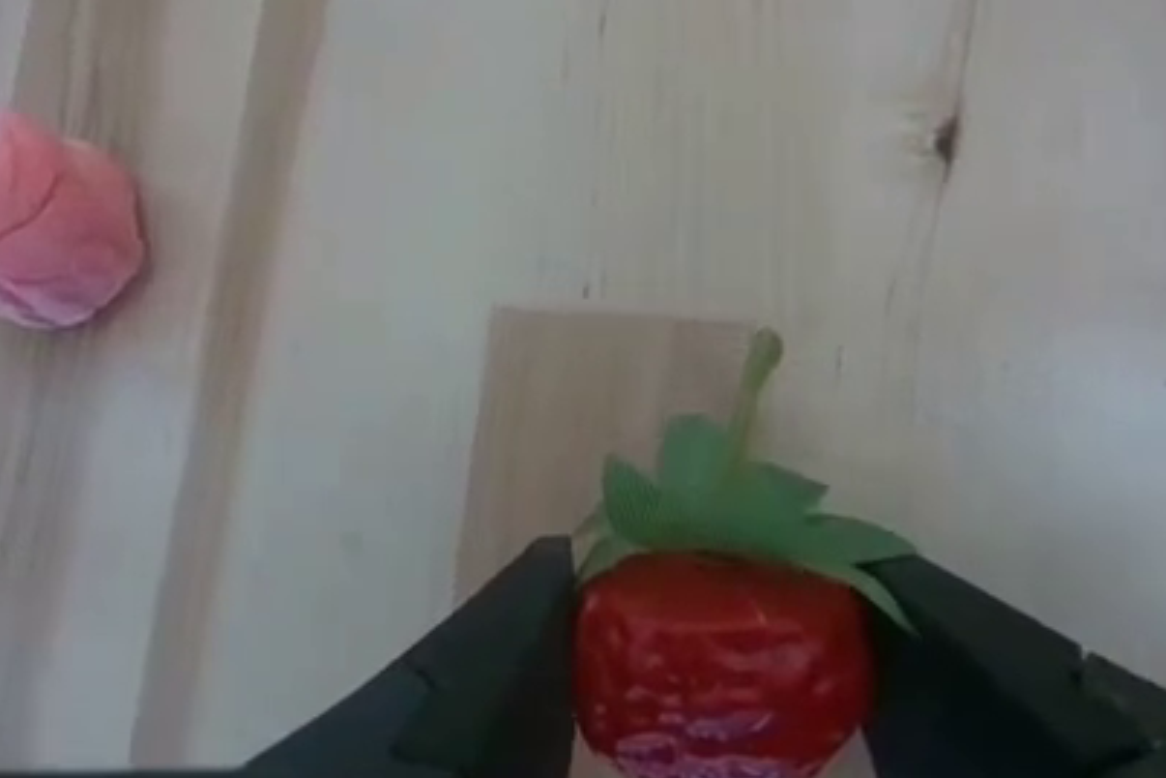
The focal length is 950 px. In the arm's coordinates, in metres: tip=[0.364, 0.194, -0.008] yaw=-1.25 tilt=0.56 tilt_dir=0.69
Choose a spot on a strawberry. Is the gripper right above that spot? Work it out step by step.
Strawberry: at (723, 695)
Spot straight below the gripper: (715, 569)
Offset right in the image ≈ 0.003 m
Offset up in the image ≈ -0.012 m
Image right, in the arm's axes = (cos(yaw), sin(yaw)) = (cos(-1.25), sin(-1.25)) = (0.315, -0.949)
Image up, in the arm's axes = (-sin(yaw), cos(yaw)) = (0.949, 0.315)
Move = offset right × image right + offset up × image up = 0.003 × (0.315, -0.949) + (-0.012) × (0.949, 0.315) = (-0.010, -0.007) m
Goal = tip + move = (0.364, 0.194) + (-0.010, -0.007) = (0.354, 0.187) m
Distance to move = √((-0.010)² + (-0.007)²) = 0.012 m
Lined up (within 0.02 m)? 0.012 < 0.02, so yes
